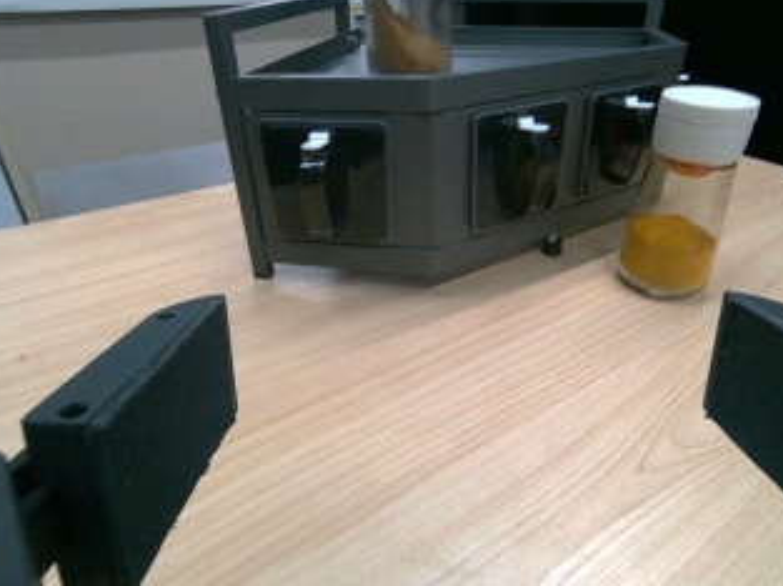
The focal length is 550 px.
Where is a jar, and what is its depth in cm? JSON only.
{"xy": [706, 116], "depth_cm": 32.7}
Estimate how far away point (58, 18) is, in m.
1.30
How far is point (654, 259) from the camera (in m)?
0.39
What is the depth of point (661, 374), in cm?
33.1
